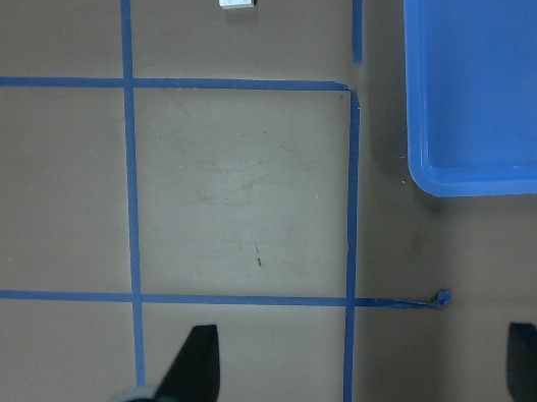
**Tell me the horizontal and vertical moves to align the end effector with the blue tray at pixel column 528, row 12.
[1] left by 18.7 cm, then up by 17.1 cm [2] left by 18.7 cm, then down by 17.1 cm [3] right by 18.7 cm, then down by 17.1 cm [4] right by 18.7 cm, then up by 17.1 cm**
4

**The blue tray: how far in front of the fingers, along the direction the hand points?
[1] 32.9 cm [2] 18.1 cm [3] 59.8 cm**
1

